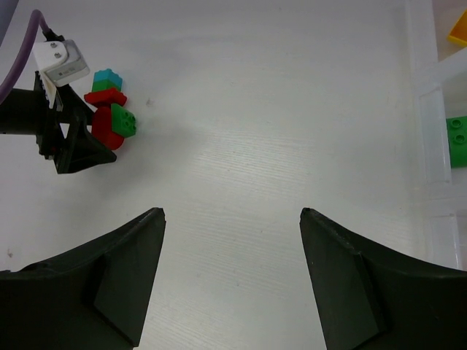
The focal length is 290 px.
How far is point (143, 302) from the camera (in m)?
0.116
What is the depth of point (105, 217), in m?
0.434
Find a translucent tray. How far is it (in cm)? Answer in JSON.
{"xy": [438, 146], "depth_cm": 26.3}
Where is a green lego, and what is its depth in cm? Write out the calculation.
Location: (459, 142)
Edge pixels: (456, 117), (456, 168)
Size in the image = 168 - 117 = 51 px
Actual size: about 4.9 cm
Depth = focal length * actual size / size in the image = 290 * 4.9 / 51 = 27.9 cm
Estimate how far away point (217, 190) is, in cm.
37.9
